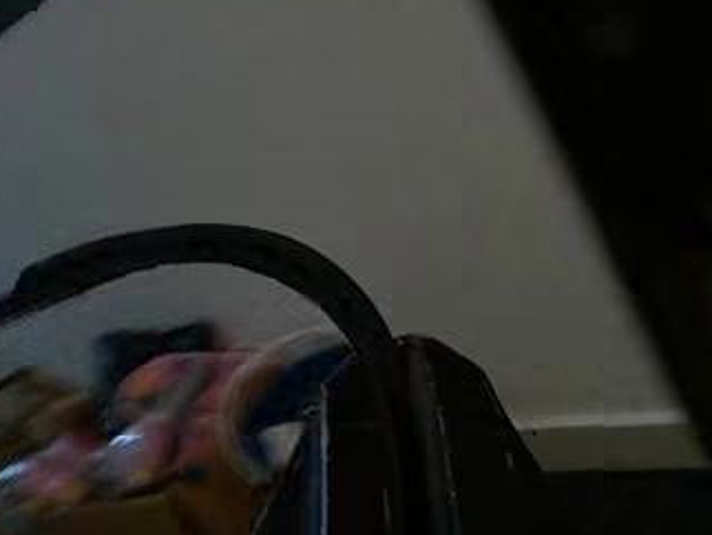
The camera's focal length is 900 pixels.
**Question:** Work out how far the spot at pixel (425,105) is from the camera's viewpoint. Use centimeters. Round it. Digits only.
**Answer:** 94

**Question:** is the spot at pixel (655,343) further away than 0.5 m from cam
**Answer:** Yep

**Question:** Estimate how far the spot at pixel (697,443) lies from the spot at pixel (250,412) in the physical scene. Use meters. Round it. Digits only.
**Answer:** 0.55

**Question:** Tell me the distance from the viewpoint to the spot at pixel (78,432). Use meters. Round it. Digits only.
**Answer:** 1.38

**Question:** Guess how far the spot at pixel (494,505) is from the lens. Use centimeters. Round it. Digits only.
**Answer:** 8

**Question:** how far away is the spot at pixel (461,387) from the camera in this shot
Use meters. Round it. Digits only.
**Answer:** 0.09

